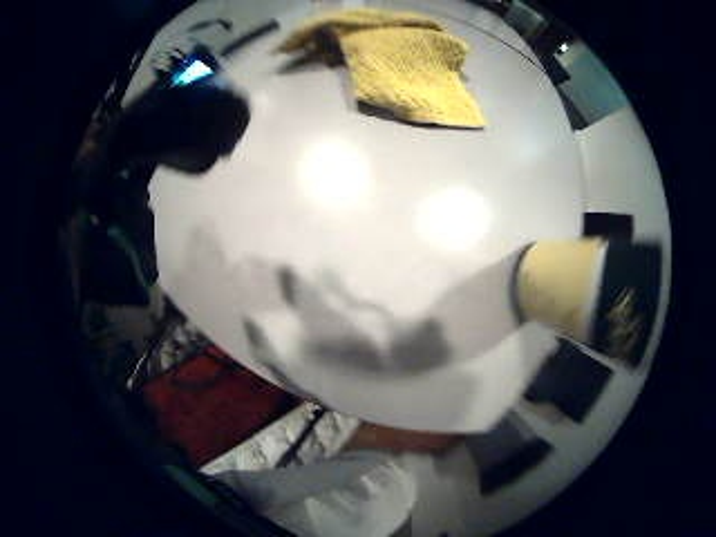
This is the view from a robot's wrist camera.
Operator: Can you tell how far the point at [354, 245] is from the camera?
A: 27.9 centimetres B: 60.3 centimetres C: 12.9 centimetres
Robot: C
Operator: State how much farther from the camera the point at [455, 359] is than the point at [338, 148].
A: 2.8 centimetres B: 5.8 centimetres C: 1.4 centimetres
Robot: B
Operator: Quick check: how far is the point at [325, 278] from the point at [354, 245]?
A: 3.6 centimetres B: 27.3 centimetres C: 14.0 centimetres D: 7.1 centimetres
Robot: A
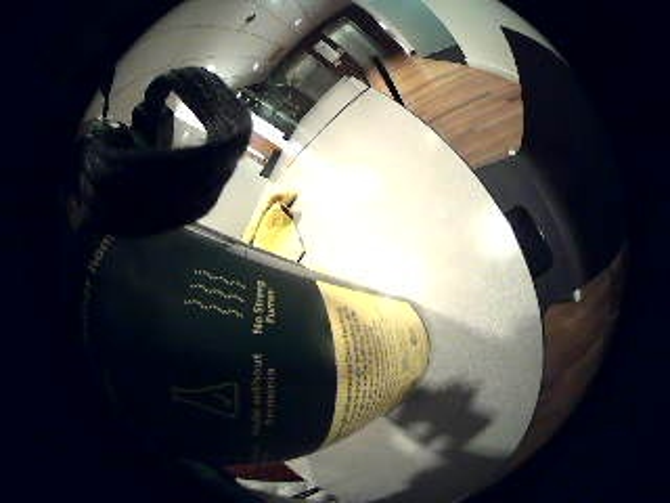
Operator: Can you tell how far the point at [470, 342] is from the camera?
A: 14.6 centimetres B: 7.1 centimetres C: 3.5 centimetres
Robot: C
